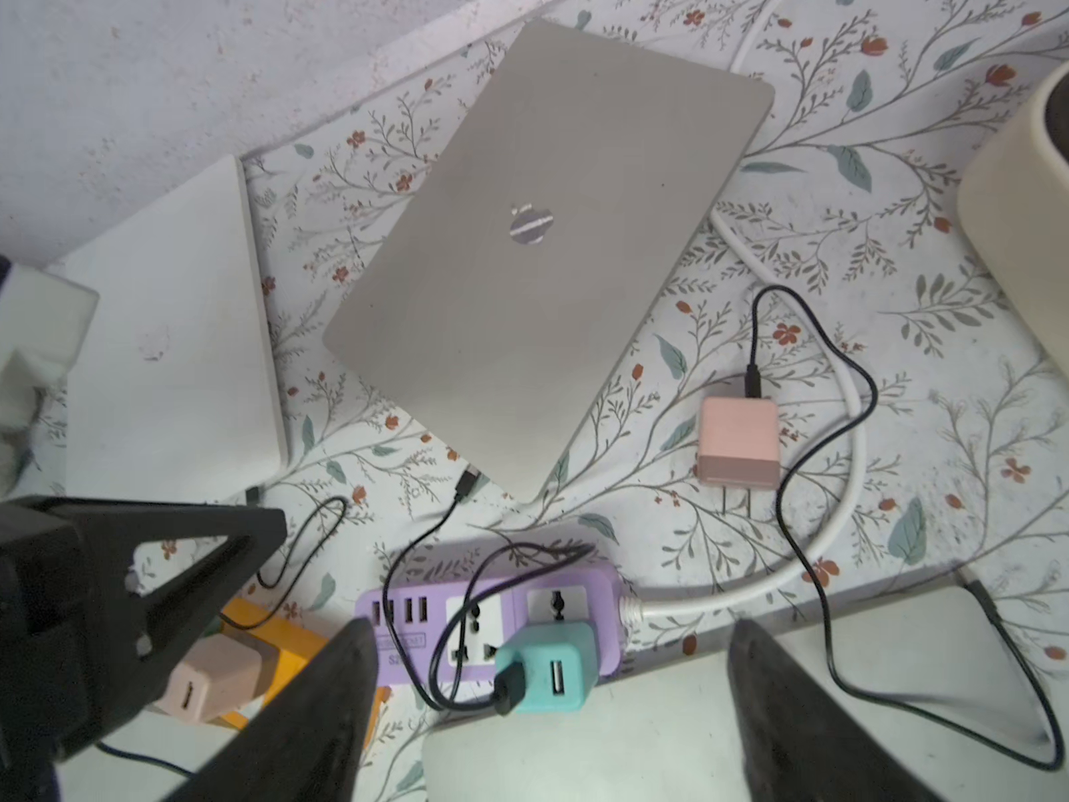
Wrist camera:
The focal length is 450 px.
Input: How wide does the pink charger located at (739,444) measure? In centimeters, please.
Output: 4.1 cm.
Input: What depth does the camera see the purple power strip located at (422,603) at? In centimeters, please.
Output: 26.8 cm.
Input: What size is the laptop located at (494,310) along its longest edge? In centimeters, please.
Output: 30.3 cm.
Input: what is distance of the laptop located at (494,310) to the camera
In centimeters, please.
Output: 31.6 cm.
Input: At what distance from the camera does the pink charger located at (739,444) appear? In centimeters, please.
Output: 24.5 cm.
